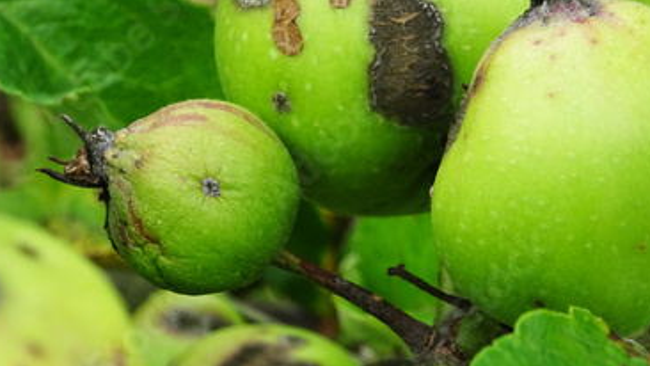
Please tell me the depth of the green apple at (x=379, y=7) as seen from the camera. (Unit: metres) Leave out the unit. 0.292
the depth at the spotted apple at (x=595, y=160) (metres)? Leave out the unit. 0.259
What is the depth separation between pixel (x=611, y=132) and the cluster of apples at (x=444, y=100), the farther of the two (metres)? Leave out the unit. 0.041
